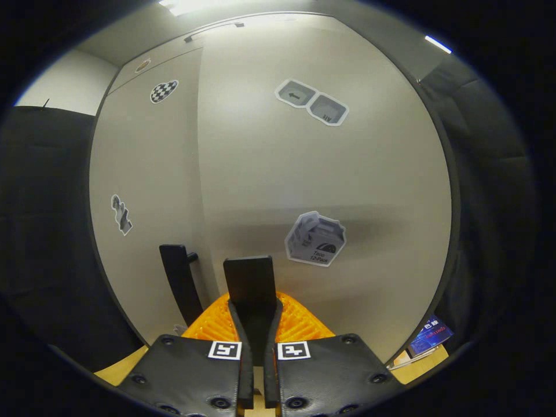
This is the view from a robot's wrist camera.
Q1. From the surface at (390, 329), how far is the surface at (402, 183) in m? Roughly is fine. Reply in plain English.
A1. The actual distance between the surface at (390, 329) and the surface at (402, 183) is close to 0.19 metres.

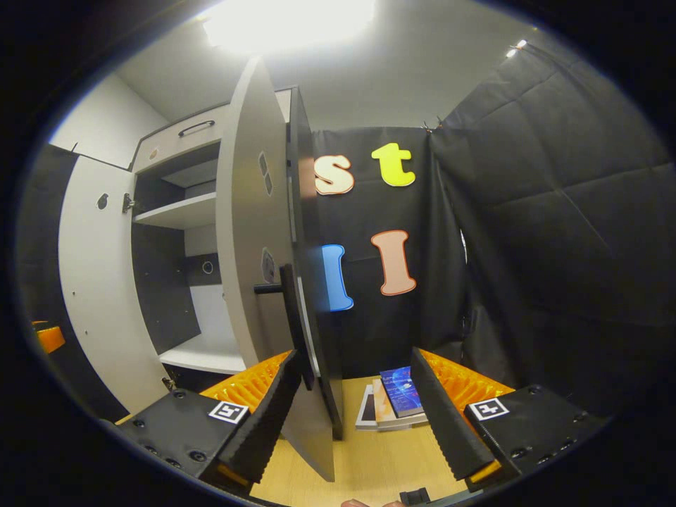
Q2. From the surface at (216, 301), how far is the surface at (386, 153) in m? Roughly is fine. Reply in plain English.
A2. The actual distance between the surface at (216, 301) and the surface at (386, 153) is close to 1.06 metres.

